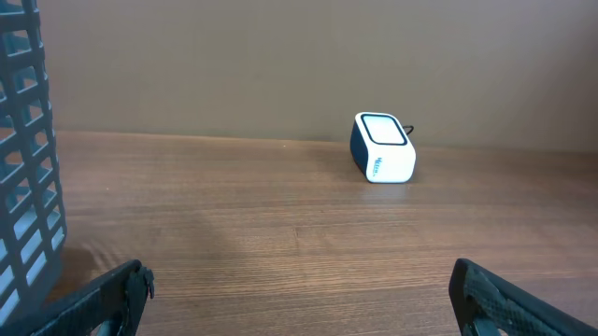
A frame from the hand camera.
In the photo, the basket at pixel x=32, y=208 is found to the left of the gripper.
From where the picture was taken, the basket is about 21.9 centimeters away.
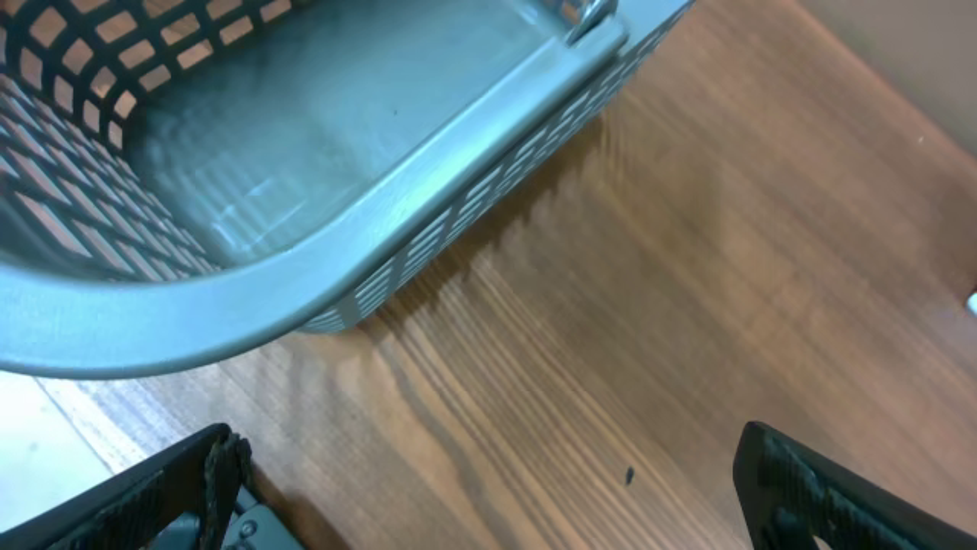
In the photo, the basket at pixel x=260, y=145 is found to the left of the gripper.
From where the picture was taken, the basket is about 38.4 centimeters away.
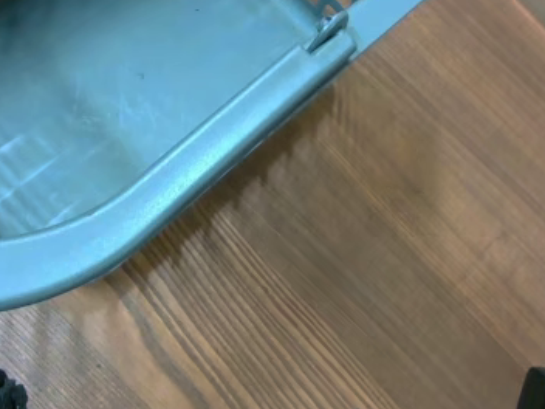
In the photo, the basket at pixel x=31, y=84 is found to the left of the gripper.
From where the picture was taken, the basket is about 41.2 centimeters away.
